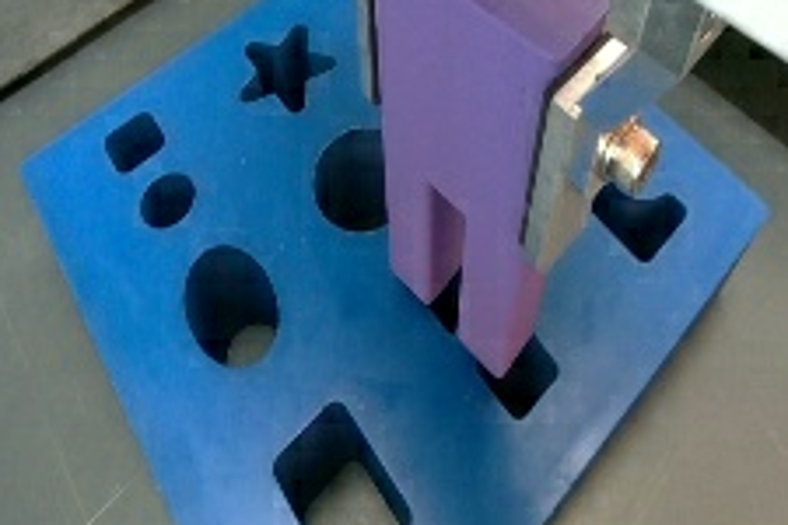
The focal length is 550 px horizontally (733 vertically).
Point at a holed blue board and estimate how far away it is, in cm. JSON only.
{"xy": [478, 484], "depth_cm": 18.1}
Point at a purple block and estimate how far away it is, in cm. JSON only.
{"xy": [478, 29], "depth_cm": 12.2}
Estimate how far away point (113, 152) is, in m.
0.248
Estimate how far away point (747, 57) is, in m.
0.302
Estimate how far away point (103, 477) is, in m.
0.232
